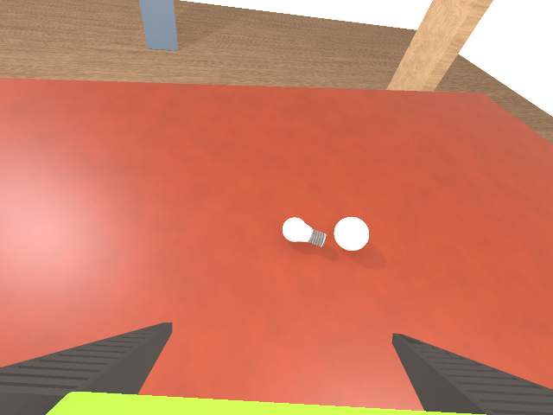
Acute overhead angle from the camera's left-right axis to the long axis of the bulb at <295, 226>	18°
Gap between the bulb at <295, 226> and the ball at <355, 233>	1.7 cm
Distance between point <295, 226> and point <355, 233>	10.0 cm
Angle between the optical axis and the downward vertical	40°
